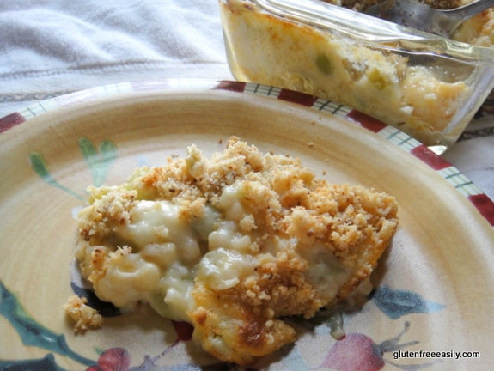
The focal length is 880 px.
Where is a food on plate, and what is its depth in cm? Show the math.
Position in the image: (232, 246)
Edges: (77, 246), (389, 240)
Size in the image = sqrt((389 - 77)^2 + (246 - 240)^2) = 312 px
Real size ≈ 12.5 cm
Distance from the camera = focal length * real size / size in the image = 880 * 12.5 / 312 = 35.3 cm
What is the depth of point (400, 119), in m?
0.448
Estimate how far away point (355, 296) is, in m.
0.361
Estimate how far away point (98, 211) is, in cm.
35.5
